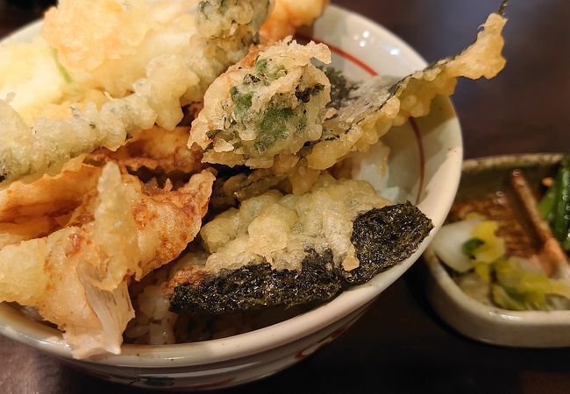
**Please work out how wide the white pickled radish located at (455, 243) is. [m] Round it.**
Maybe 0.02 m.

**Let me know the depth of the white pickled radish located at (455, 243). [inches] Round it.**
Looks like 12 in.

